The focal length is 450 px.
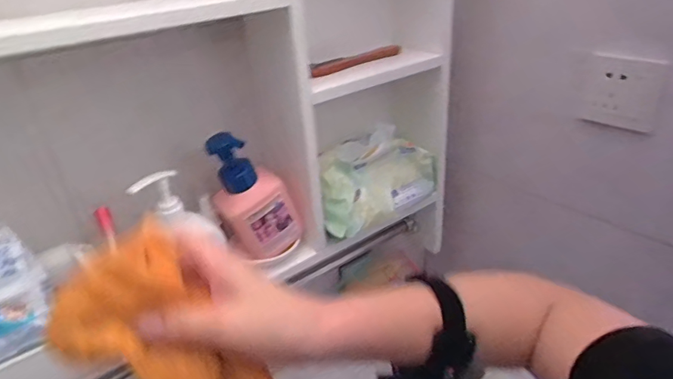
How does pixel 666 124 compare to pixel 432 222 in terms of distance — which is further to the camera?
pixel 432 222

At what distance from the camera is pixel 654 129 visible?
21.24 inches

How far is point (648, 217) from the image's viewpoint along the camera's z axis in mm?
579

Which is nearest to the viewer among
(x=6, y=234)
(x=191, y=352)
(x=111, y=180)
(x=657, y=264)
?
(x=191, y=352)

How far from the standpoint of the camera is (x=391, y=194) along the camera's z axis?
675 mm

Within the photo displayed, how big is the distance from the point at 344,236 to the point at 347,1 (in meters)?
0.359

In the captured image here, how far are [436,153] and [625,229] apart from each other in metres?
0.273

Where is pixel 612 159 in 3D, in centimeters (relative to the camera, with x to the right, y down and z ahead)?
(35.6, -3.9, 59.3)

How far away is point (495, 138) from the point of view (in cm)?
73.1

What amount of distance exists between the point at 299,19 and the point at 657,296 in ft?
1.932

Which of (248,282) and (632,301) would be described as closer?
(248,282)

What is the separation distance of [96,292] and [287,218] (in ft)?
1.074

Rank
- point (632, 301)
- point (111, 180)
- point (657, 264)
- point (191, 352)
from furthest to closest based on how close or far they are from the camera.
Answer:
1. point (632, 301)
2. point (657, 264)
3. point (111, 180)
4. point (191, 352)

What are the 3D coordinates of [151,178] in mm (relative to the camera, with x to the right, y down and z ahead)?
(-198, -12, 481)

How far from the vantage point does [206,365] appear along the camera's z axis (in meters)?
0.293

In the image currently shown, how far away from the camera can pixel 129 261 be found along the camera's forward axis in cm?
28.0

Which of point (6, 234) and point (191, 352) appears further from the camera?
point (6, 234)

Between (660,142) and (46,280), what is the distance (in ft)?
2.293

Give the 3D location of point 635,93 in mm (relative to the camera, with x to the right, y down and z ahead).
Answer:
(347, -112, 534)

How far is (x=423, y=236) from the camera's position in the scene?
0.807 m

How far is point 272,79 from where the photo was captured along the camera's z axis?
555 millimetres

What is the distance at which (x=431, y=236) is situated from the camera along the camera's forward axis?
31.52 inches

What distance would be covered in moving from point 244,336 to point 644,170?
551 mm
